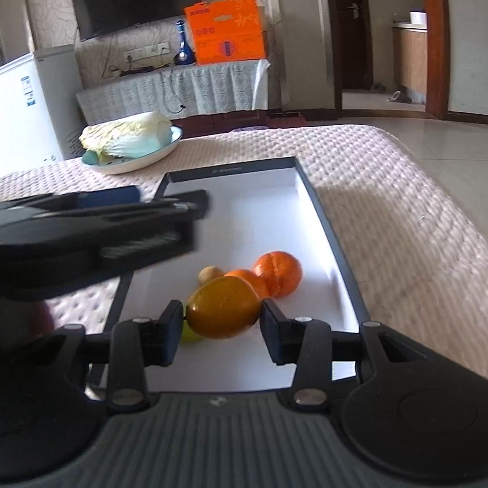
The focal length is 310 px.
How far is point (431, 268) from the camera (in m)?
0.242
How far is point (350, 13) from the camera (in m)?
2.512
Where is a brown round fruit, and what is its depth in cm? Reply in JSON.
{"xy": [225, 307], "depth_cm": 12.6}
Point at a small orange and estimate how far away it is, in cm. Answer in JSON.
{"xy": [281, 270], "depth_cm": 23.3}
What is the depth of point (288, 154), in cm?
50.1
